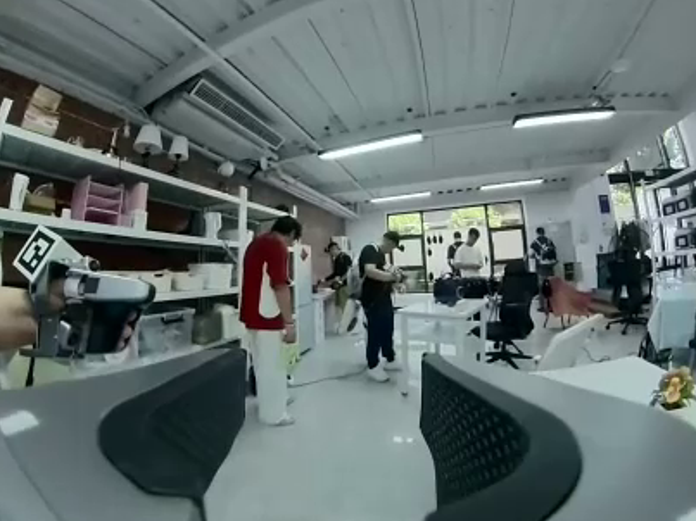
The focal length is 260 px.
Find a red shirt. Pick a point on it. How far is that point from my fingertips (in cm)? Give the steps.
Where the fingertips would meet: pixel (313, 348), depth ~ 10.7 cm
Red shirt: pixel (265, 257), depth ~ 164.8 cm
Forward = object depth - fingertip depth = 164.8 - 10.7 = 154.1 cm
Right of the fingertips ~ -40.8 cm
Down from the fingertips ~ 14.8 cm
Distance = sqrt(forward**2 + right**2 + down**2) = sqrt(154.1**2 + (-40.8)**2 + 14.8**2) = 160.1 cm
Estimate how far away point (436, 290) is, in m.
2.390
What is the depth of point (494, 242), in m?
5.204
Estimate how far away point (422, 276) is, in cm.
549.3
